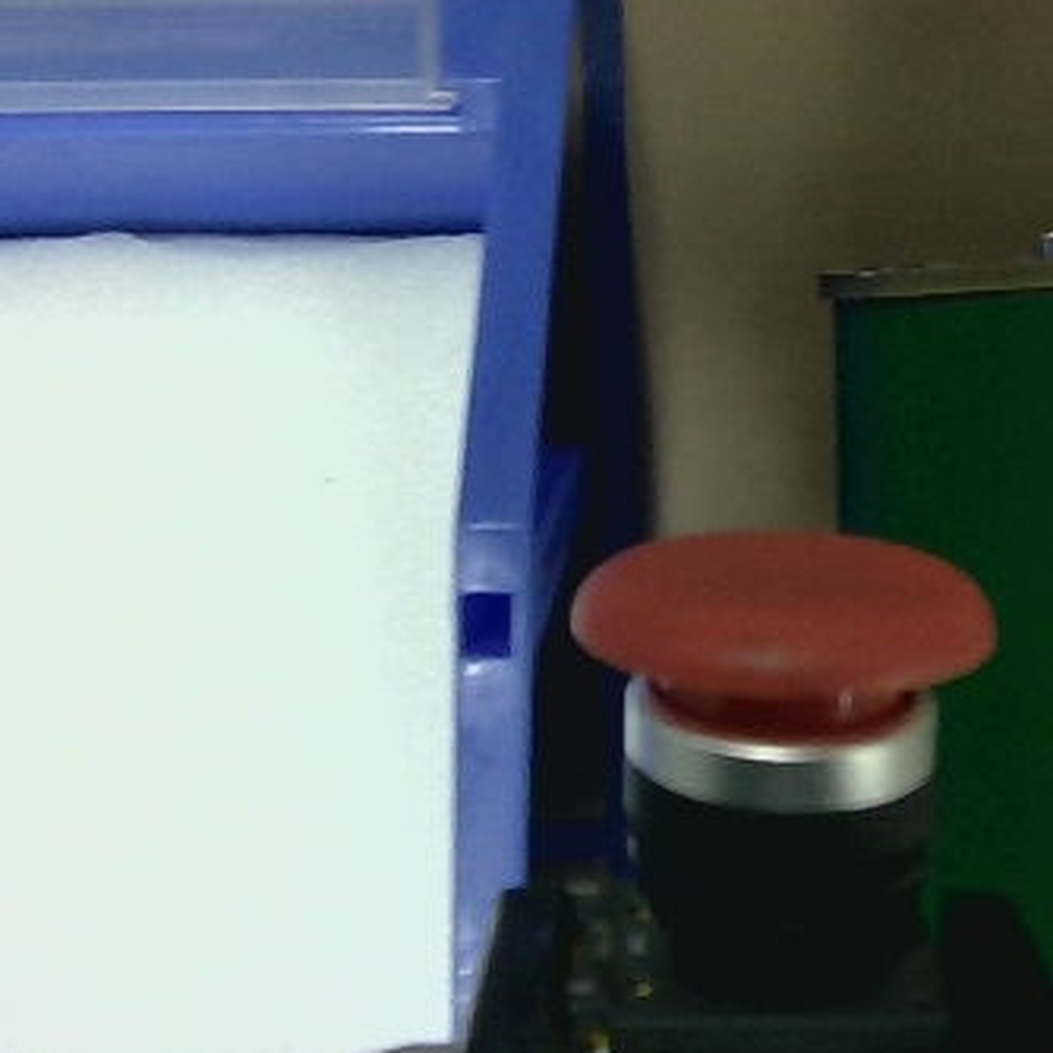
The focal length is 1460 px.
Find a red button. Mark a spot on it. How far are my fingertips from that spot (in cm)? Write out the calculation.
Where the fingertips would meet: pixel (774, 974), depth: about 16.0 cm
Red button: pixel (761, 632), depth: about 12.7 cm
Ahead = object depth - fingertip depth = 12.7 - 16.0 = -3.3 cm
Right of the fingertips: about -0.4 cm
Down from the fingertips: about -4.2 cm
Distance = sqrt(ahead^2 + right^2 + down^2) = sqrt((-3.3)^2 + (-0.4)^2 + (-4.2)^2) = 5.4 cm
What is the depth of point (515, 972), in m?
0.131
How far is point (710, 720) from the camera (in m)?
0.128
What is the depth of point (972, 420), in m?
0.291
